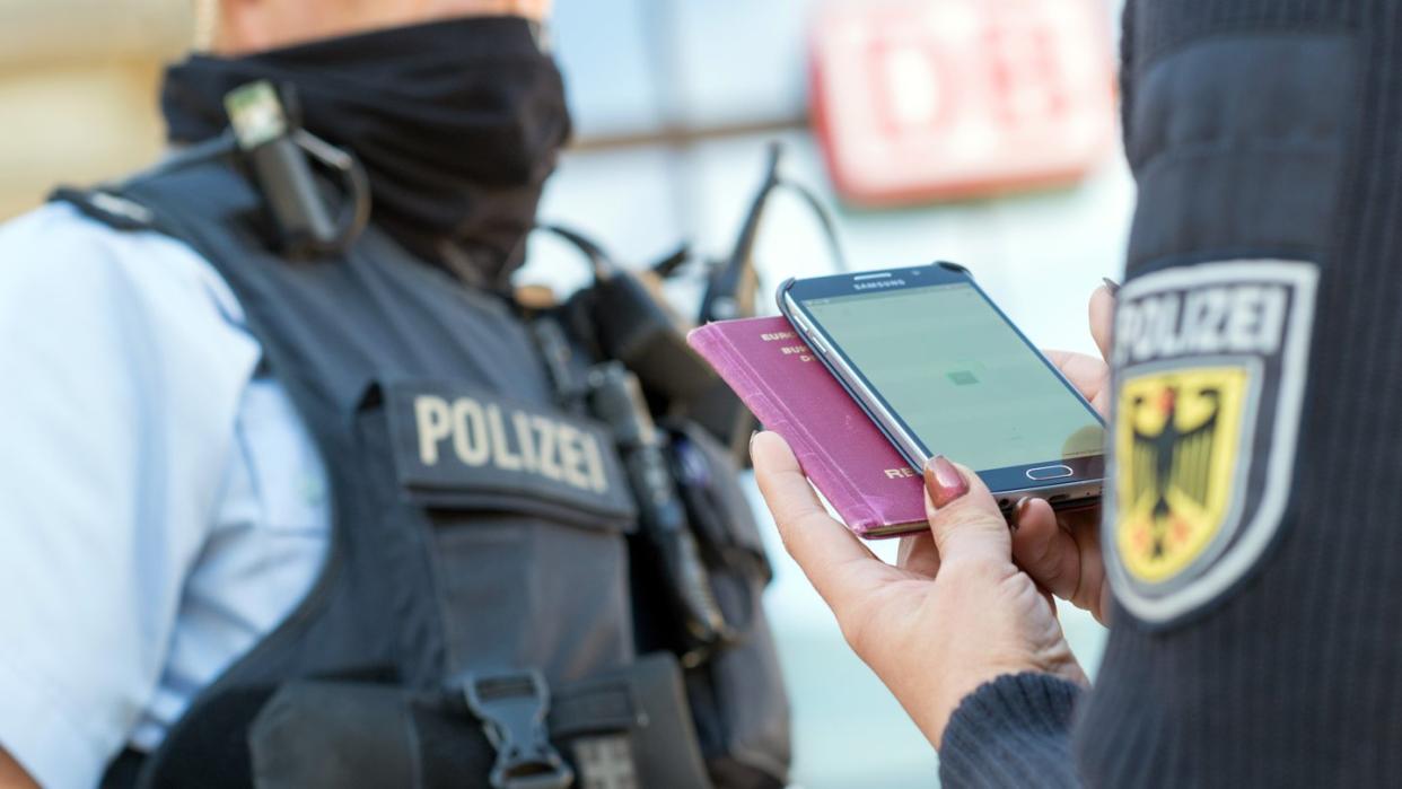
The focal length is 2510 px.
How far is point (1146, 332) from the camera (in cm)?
71.4
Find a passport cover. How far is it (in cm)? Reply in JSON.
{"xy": [816, 422], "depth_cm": 90.0}
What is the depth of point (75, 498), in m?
1.125
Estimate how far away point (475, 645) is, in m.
1.227
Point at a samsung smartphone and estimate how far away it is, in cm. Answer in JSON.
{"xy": [952, 378], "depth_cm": 93.8}
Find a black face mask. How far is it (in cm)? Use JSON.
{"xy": [417, 126], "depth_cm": 137.4}
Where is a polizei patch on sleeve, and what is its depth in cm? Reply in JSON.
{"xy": [1203, 427], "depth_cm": 70.0}
